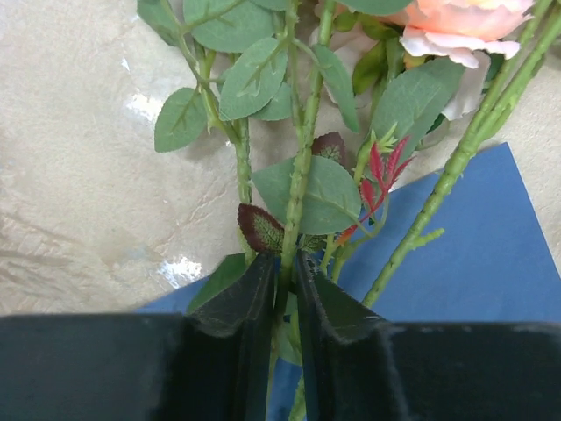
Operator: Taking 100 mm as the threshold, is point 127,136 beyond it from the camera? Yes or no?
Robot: Yes
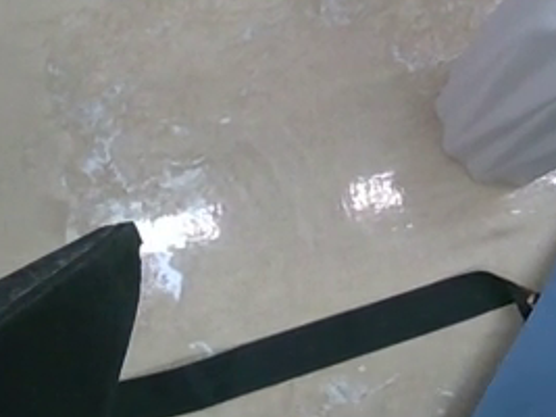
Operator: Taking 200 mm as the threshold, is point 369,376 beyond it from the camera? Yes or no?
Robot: Yes
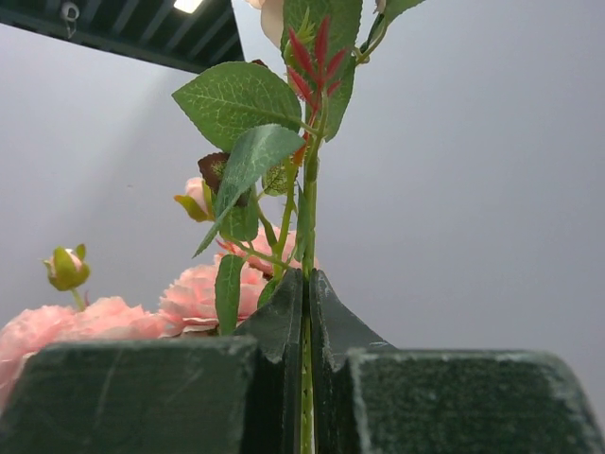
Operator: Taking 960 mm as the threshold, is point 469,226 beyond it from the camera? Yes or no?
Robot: No
